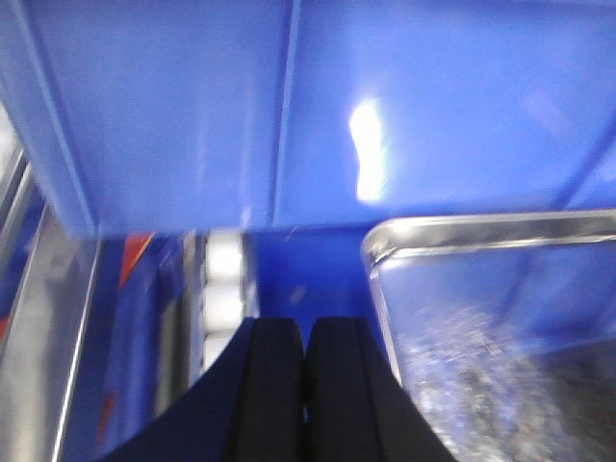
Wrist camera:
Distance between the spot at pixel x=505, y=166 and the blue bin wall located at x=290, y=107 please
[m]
About 0.149 m apart.
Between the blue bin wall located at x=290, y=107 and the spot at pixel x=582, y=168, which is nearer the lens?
The blue bin wall located at x=290, y=107 is closest.
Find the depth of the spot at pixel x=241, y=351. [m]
0.096 m.
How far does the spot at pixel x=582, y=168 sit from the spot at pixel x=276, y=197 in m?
My estimate is 0.199 m.
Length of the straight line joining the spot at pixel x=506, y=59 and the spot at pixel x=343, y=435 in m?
About 0.218 m.
